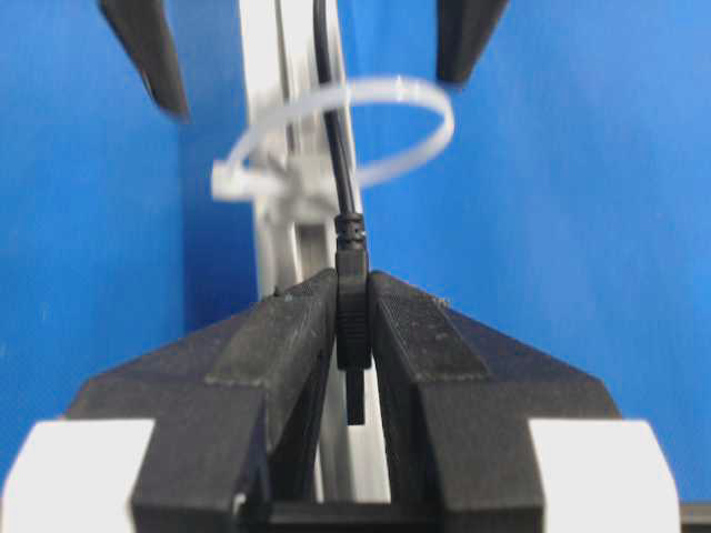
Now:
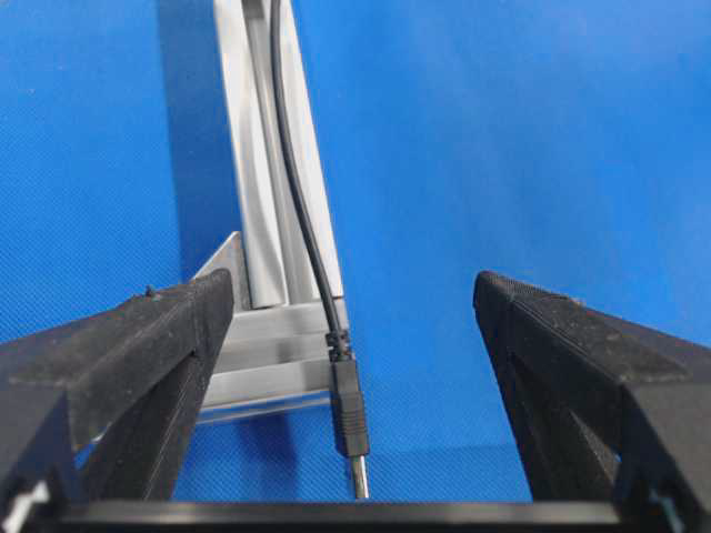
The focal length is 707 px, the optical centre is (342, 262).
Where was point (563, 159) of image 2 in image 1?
out of view
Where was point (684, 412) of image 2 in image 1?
on the gripper
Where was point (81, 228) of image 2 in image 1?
out of view
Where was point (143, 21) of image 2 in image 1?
[165, 242]
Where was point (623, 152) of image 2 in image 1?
out of view
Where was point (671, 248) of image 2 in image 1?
out of view
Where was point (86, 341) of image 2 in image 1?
on the gripper
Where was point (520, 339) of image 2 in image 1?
on the gripper
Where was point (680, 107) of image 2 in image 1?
out of view
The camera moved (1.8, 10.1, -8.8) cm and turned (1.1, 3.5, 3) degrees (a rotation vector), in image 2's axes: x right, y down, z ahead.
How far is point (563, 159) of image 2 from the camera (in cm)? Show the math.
Same point in image 1: out of view, so can't triangulate
Depth ≈ 29.4 cm
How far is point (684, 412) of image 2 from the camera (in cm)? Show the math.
Same point in image 1: it moves with the camera, so can't triangulate
Depth ≈ 7.9 cm
